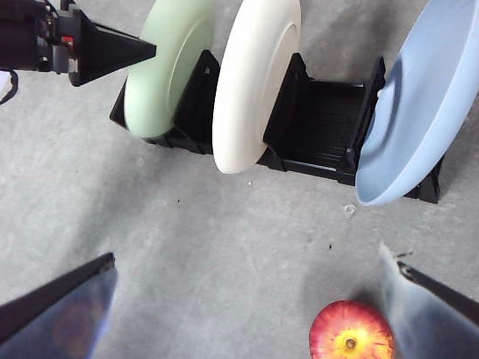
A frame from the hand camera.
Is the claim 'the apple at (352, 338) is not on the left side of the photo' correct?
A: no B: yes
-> B: yes
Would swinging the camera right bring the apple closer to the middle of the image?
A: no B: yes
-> B: yes
